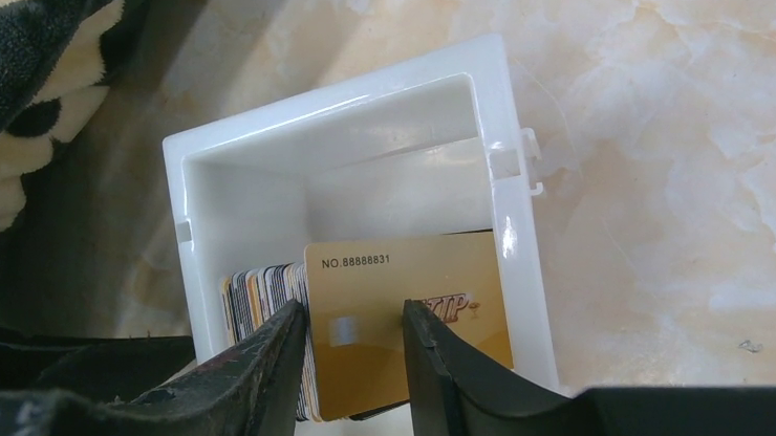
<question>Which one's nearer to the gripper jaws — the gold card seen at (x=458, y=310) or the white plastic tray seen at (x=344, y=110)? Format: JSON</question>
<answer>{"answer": "gold card"}</answer>
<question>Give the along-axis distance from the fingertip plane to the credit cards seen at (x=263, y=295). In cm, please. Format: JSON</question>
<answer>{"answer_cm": 0.7}</answer>
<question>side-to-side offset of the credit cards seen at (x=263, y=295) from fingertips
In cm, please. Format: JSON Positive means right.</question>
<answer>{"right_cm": -3.2}</answer>
